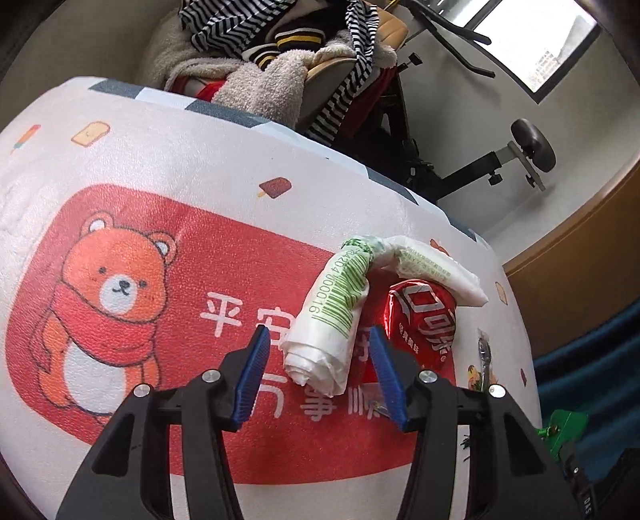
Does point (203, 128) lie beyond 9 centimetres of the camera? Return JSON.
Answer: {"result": true}
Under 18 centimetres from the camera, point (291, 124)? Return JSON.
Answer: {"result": false}
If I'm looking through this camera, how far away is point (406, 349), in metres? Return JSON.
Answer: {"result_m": 0.151}
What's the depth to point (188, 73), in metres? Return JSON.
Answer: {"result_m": 0.363}
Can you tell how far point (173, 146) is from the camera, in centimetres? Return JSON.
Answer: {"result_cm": 18.7}
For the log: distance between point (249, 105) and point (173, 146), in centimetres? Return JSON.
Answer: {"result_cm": 24.9}
